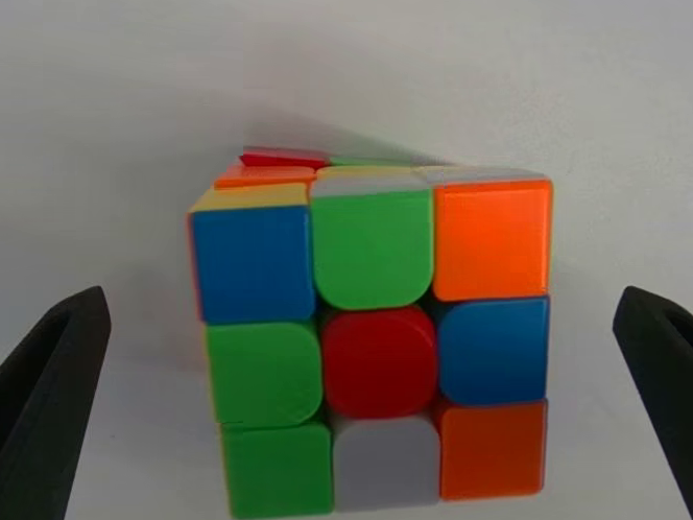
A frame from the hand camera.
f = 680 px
> How wide should I open the fingers to get around the cube at [386, 449]?
0.018 m
